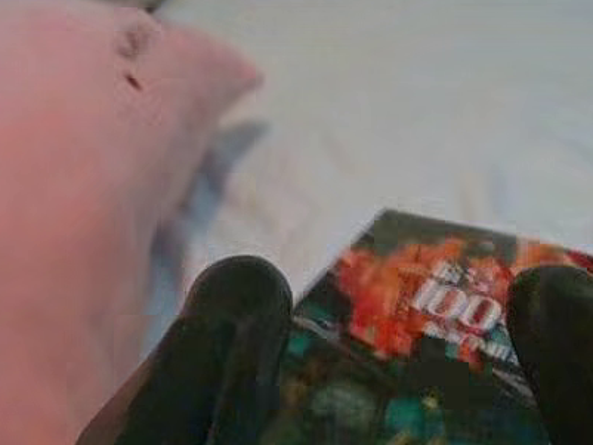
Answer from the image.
Depth reading at the spot at pixel x=187, y=42?
(A) 256 millimeters
(B) 398 millimeters
B
The spot at pixel x=259, y=188 or the spot at pixel x=534, y=272, which one's closer?
(A) the spot at pixel x=259, y=188
(B) the spot at pixel x=534, y=272
B
Estimate the depth separation of the spot at pixel x=491, y=77 relative to the spot at pixel x=373, y=393.
(A) 482 millimeters
(B) 318 millimeters
B
